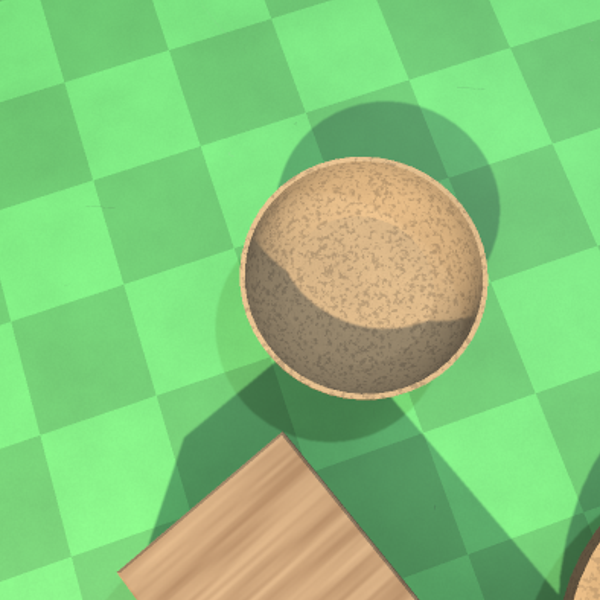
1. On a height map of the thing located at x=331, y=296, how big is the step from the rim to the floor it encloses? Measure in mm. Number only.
26
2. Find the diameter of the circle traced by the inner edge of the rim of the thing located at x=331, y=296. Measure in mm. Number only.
79
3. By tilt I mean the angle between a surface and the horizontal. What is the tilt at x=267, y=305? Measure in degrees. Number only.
52
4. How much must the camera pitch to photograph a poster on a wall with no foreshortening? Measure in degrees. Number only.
80
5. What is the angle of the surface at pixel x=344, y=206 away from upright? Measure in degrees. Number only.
46
